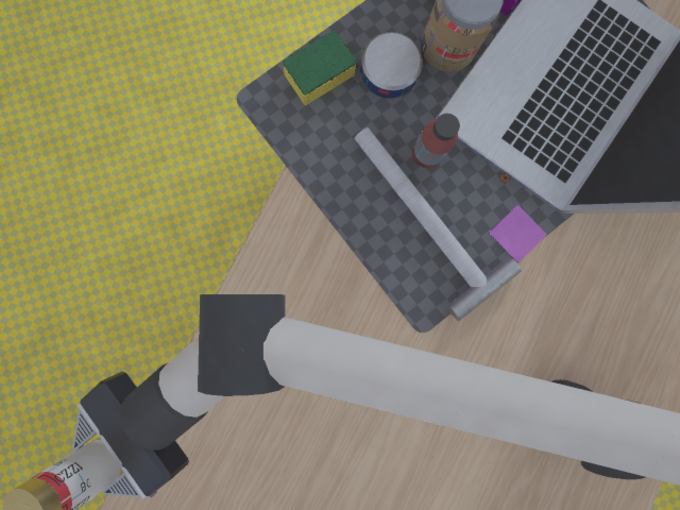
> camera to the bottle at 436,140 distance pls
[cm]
59.4
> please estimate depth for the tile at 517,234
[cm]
67.8
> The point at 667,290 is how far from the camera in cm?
68.2
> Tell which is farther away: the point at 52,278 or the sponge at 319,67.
point at 52,278
